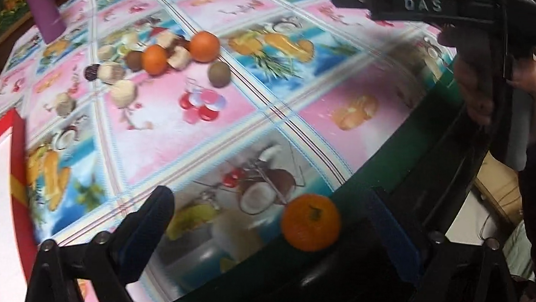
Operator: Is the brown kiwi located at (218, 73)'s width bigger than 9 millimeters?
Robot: yes
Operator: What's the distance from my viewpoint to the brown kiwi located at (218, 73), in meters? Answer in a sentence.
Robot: Relative to the camera, the brown kiwi located at (218, 73) sits at a depth of 0.202 meters.
